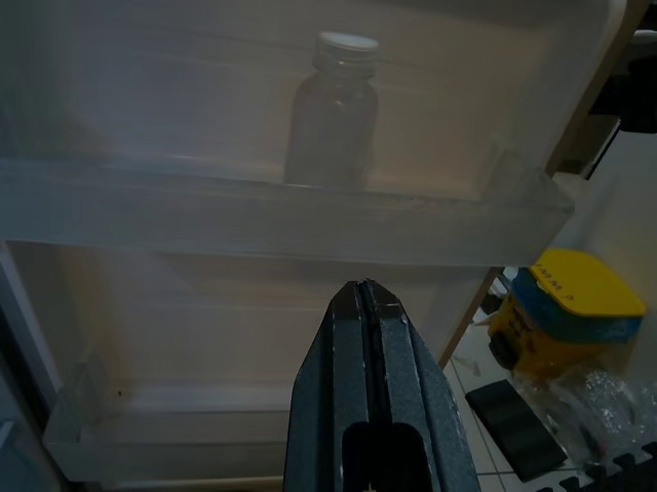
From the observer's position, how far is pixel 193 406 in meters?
0.50

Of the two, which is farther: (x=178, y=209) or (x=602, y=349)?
(x=602, y=349)

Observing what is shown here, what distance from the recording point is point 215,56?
278 mm

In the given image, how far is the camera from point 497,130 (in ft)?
1.10

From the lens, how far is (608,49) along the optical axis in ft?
0.89

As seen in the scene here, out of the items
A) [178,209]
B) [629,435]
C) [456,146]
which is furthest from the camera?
[629,435]

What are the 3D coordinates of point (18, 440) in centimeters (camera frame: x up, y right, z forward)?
(-22.9, -36.4, 48.1)

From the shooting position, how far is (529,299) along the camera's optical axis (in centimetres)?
95.5

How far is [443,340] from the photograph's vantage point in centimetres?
46.0

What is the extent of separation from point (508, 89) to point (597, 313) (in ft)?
2.47

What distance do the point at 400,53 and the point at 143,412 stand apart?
47.8 centimetres

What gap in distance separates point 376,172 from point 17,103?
26.1 cm

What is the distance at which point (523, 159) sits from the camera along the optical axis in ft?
1.09

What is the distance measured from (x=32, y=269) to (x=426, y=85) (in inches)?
14.07

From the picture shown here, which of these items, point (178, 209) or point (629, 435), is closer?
point (178, 209)

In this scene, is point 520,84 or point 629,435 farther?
point 629,435

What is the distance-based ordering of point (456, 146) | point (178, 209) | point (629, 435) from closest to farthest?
point (178, 209), point (456, 146), point (629, 435)

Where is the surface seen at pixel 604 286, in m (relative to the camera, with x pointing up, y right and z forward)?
(-0.091, 0.636, 0.926)

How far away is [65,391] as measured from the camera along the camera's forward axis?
0.41m

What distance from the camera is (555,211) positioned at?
10.83 inches

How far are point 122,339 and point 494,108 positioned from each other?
434 mm

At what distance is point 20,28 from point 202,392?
40.9cm

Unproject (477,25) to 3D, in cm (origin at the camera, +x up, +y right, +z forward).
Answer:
(15.4, 10.5, 28.1)
